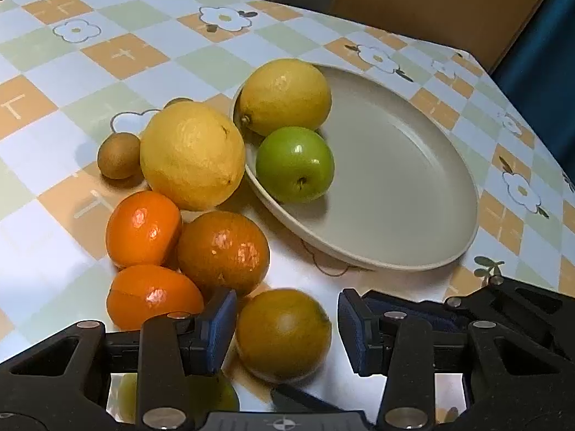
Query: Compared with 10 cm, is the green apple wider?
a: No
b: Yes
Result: a
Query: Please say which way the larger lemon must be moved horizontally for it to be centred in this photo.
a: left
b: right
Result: b
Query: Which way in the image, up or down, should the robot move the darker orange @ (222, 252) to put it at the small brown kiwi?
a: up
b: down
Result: a
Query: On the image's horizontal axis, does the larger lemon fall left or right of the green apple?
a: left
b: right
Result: a
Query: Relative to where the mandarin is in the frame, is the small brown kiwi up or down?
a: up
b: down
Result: a
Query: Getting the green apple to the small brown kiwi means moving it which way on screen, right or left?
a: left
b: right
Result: a
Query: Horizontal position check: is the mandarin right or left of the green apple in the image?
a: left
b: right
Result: a
